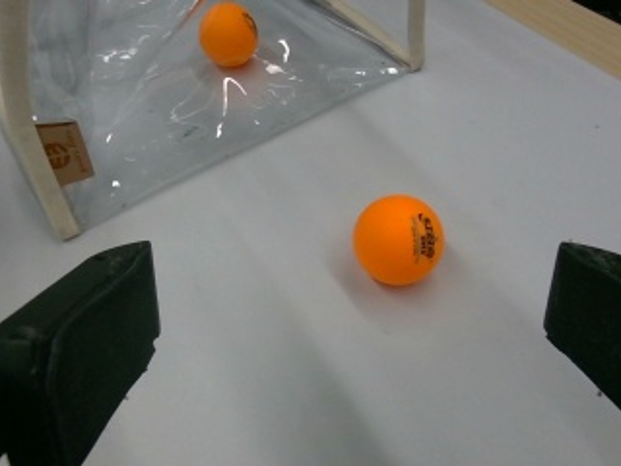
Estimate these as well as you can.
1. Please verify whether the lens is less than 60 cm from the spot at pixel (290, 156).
Yep
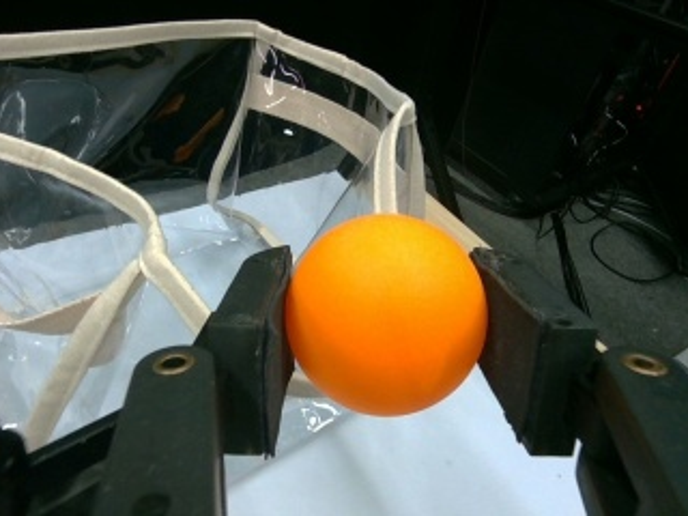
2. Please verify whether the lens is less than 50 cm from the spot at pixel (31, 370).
Yep
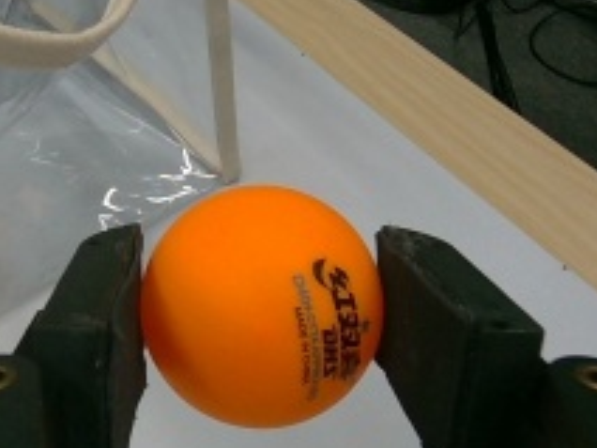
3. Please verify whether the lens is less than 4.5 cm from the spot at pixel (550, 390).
Nope
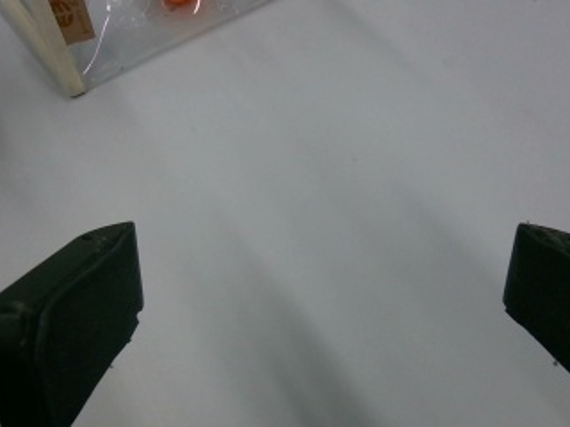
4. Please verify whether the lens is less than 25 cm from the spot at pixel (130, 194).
Yep
